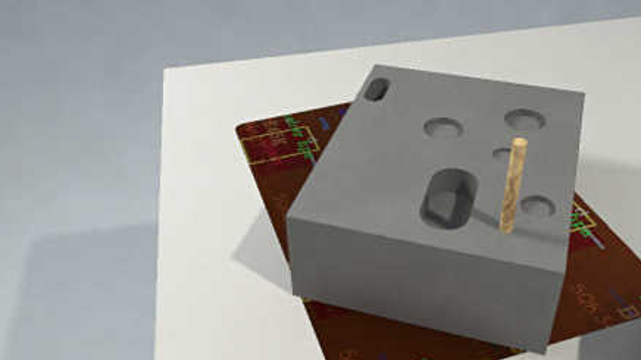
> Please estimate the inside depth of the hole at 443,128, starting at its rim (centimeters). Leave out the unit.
0.6
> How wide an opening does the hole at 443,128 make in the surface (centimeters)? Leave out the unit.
2.9
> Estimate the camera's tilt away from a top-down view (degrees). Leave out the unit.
52
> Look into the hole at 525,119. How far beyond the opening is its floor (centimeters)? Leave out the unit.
0.6
